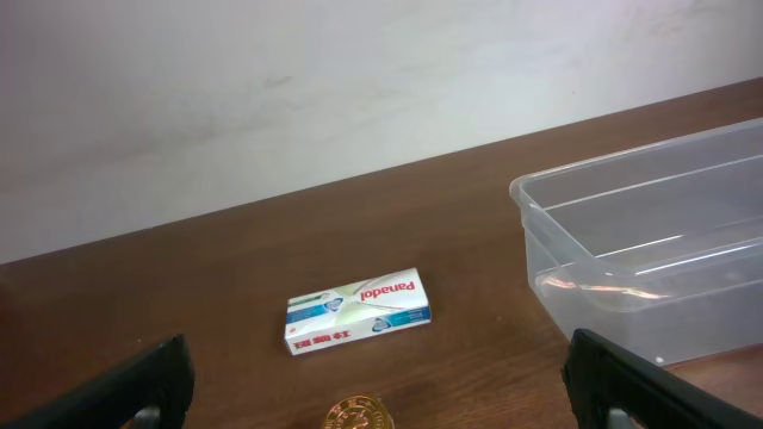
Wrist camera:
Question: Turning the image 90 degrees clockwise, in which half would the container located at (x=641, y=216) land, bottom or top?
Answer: Bottom

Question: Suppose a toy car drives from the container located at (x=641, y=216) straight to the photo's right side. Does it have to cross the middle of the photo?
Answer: No

